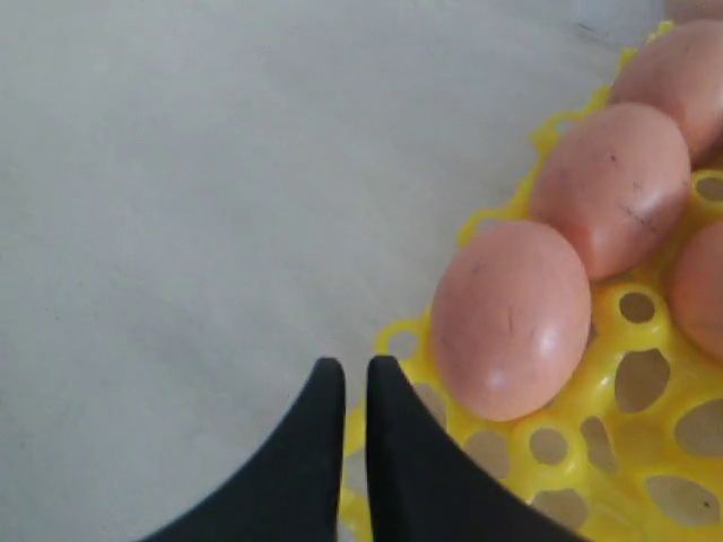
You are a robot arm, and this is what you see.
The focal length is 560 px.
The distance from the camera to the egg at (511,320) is 5.7 inches.
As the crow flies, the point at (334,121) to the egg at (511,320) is 6.6 inches.
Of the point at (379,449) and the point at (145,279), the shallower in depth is the point at (379,449).
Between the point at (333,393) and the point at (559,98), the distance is 8.4 inches.
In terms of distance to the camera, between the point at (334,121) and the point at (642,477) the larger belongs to the point at (334,121).
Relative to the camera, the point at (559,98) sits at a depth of 10.3 inches.
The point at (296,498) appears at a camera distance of 2.7 inches.
